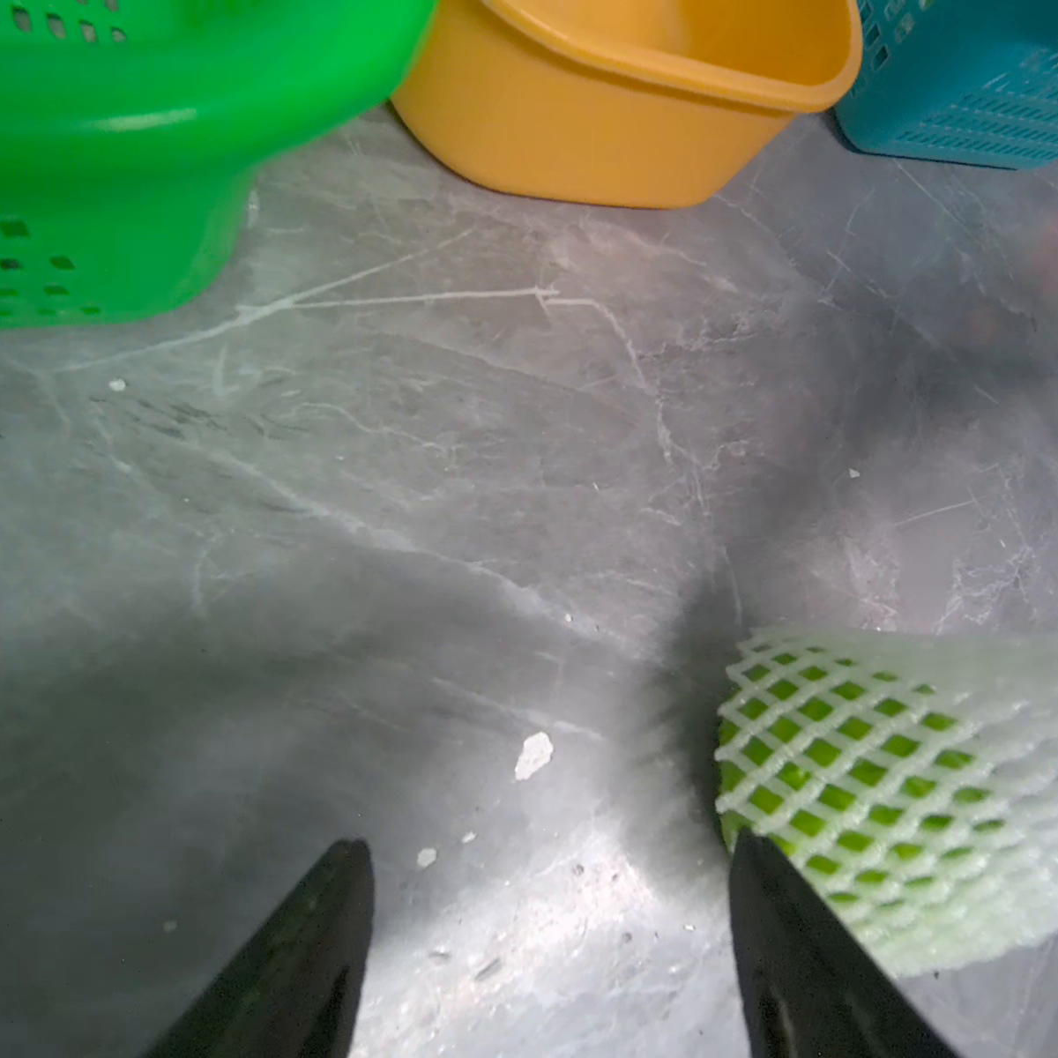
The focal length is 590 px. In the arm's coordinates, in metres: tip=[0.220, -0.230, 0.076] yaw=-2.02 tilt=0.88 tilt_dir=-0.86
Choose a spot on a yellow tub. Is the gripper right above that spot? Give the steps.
Yellow tub: at (583, 100)
Going straight down, the gripper lands at: (456, 820)
Gap right in the picture ≈ 0.011 m
Gap up in the picture ≈ 0.174 m
Picture right, in the arm's axes = (cos(yaw), sin(yaw)) = (cos(-2.02), sin(-2.02)) = (-0.434, -0.901)
Picture up, in the arm's axes = (-sin(yaw), cos(yaw)) = (0.901, -0.434)
Move = gap right × picture right + gap up × picture up = 0.011 × (-0.434, -0.901) + 0.174 × (0.901, -0.434) = (0.152, -0.085) m
New position = tip + move = (0.220, -0.230) + (0.152, -0.085) = (0.372, -0.315) m
Distance to move = √(0.152² + (-0.085)²) = 0.174 m
Lined up (within 0.02 m)? 0.174 ≥ 0.02, so no
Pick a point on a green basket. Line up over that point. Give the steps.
Green basket: at (1, 160)
Going straight down, the gripper lands at: (456, 820)
Gap right in the picture ≈ -0.080 m
Gap up in the picture ≈ 0.077 m
Picture right, in the arm's axes = (cos(yaw), sin(yaw)) = (cos(-2.02), sin(-2.02)) = (-0.434, -0.901)
Picture up, in the arm's axes = (-sin(yaw), cos(yaw)) = (0.901, -0.434)
Move = gap right × picture right + gap up × picture up = -0.080 × (-0.434, -0.901) + 0.077 × (0.901, -0.434) = (0.104, 0.039) m
New position = tip + move = (0.220, -0.230) + (0.104, 0.039) = (0.324, -0.191) m
Distance to move = √(0.104² + 0.039²) = 0.111 m
Already lined up (within 0.02 m)? 0.111 ≥ 0.02, so no
